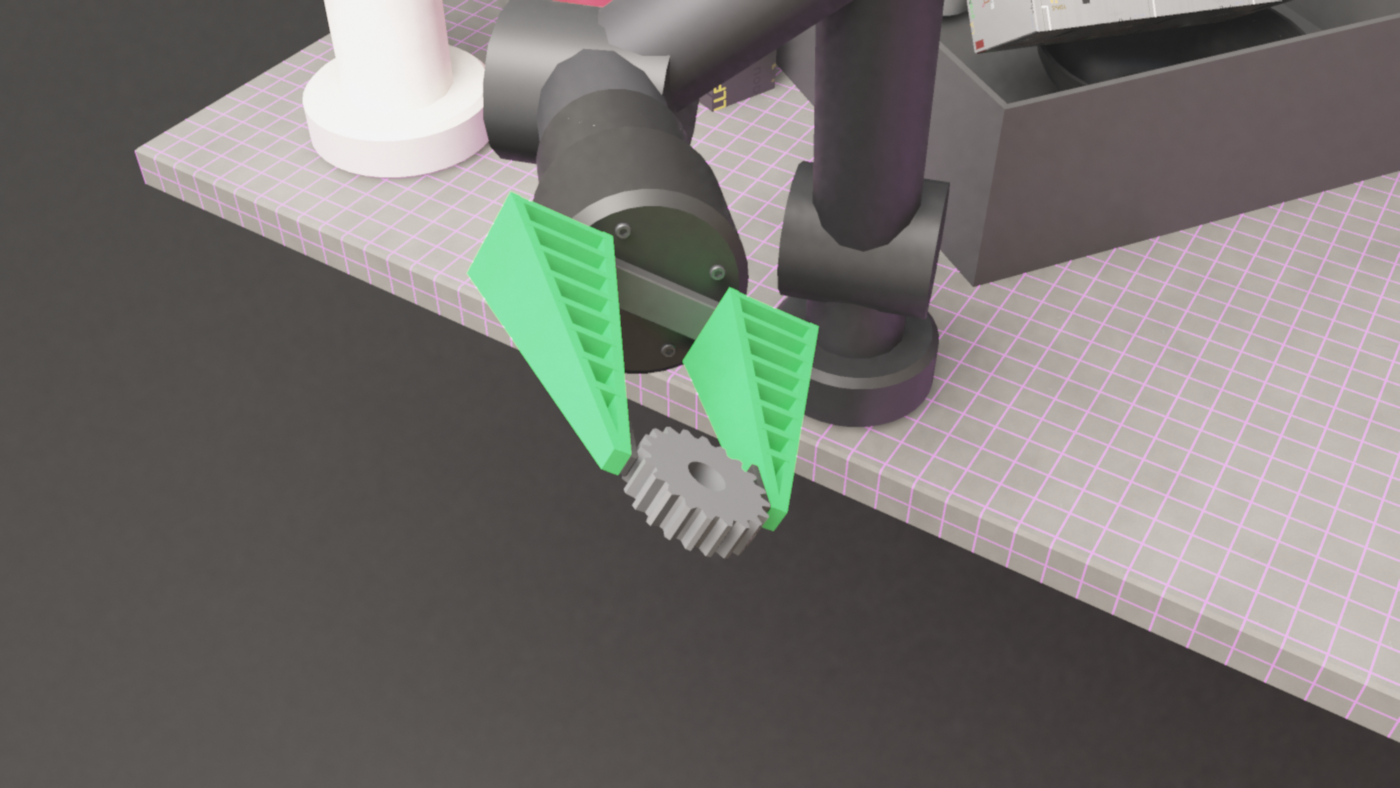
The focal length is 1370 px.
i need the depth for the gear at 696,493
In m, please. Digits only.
0.336
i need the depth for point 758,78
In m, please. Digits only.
0.948
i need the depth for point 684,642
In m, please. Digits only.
1.668
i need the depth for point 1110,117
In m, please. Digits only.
0.755
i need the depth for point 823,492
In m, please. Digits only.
1.849
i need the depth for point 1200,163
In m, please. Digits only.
0.810
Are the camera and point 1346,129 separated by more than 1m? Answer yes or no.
no
